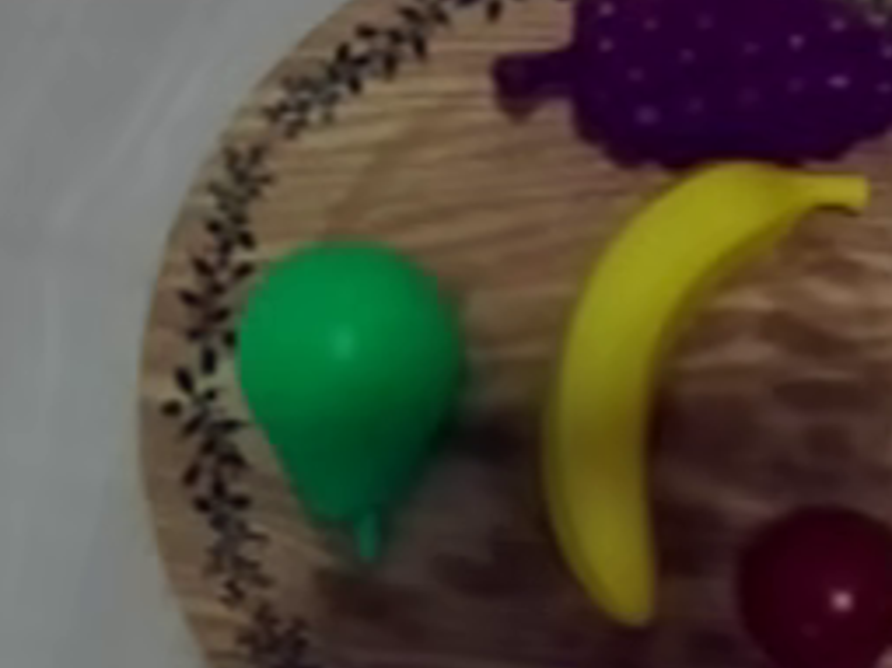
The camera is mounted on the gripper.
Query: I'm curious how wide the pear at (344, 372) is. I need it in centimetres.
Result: 6.4 cm
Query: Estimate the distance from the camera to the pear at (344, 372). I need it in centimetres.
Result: 36.2 cm
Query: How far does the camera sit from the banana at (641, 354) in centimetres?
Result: 37.0 cm
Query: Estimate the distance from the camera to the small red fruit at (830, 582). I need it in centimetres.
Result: 34.9 cm
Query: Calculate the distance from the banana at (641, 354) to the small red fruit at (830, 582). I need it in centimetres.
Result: 8.0 cm
